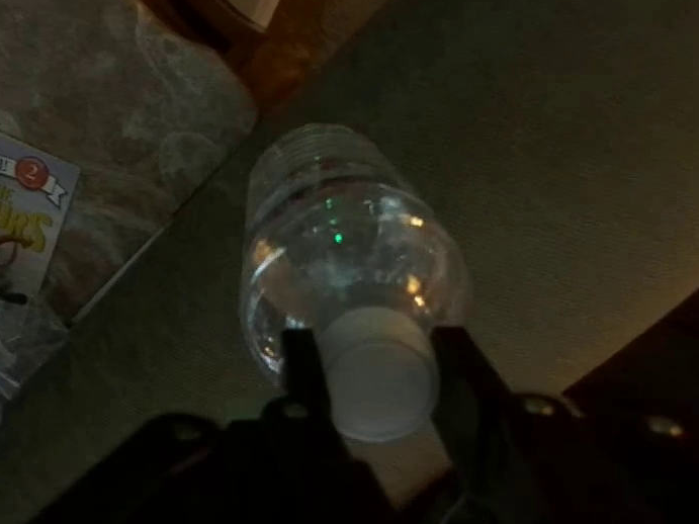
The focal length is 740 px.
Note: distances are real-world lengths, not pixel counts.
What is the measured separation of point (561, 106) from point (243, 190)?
186 mm

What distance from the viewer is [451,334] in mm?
165

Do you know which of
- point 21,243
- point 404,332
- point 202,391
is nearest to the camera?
point 404,332

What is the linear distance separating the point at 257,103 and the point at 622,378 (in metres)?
0.33

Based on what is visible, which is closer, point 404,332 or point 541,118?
point 404,332

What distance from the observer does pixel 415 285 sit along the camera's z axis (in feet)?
0.66

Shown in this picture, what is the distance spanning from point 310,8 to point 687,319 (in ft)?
2.24

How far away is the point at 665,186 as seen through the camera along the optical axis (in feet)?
1.42

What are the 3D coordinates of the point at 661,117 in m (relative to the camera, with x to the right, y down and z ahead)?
(0.159, -0.074, 0.413)

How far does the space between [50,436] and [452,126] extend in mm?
331

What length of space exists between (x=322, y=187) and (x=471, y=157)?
0.21 metres

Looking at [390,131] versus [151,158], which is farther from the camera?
[151,158]

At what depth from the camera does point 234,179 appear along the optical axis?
47.4 cm

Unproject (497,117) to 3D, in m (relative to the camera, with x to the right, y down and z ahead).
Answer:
(0.077, -0.077, 0.414)

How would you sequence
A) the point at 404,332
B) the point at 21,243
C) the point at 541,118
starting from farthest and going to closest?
the point at 21,243
the point at 541,118
the point at 404,332

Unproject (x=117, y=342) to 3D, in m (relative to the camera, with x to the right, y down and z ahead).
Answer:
(-0.153, 0.053, 0.474)

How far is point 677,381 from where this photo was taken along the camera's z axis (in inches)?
23.07

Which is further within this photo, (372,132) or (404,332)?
(372,132)

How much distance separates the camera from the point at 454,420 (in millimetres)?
155

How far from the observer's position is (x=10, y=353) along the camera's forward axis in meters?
0.52

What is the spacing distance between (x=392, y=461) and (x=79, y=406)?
0.701 feet

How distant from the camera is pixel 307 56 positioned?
1.08 meters

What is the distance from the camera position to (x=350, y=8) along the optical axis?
1068 mm
